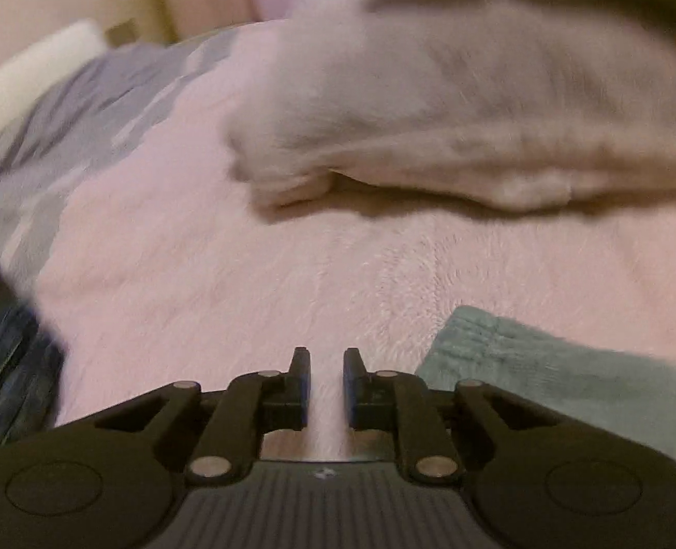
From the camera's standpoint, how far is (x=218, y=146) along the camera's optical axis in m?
0.352

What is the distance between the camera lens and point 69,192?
34.9cm

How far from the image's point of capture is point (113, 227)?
0.288 metres

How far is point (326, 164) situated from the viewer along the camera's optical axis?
0.765ft

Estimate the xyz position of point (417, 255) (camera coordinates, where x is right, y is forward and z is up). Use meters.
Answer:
(0.047, 0.221, 0.011)

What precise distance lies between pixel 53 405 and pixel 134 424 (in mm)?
168

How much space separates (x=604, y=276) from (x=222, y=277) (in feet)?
0.765

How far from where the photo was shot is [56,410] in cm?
17.7

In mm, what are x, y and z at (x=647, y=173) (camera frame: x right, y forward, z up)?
(219, 200, 71)

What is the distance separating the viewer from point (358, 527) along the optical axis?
49 mm

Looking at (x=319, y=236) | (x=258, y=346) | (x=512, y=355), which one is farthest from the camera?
(x=319, y=236)

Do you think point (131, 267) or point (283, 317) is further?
point (131, 267)

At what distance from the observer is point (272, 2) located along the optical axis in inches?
41.76

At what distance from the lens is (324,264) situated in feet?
0.741

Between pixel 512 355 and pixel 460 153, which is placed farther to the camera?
pixel 460 153

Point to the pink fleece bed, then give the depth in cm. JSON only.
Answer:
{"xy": [230, 271], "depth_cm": 23.4}

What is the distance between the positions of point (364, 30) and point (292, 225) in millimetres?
140

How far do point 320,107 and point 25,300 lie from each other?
0.258 meters
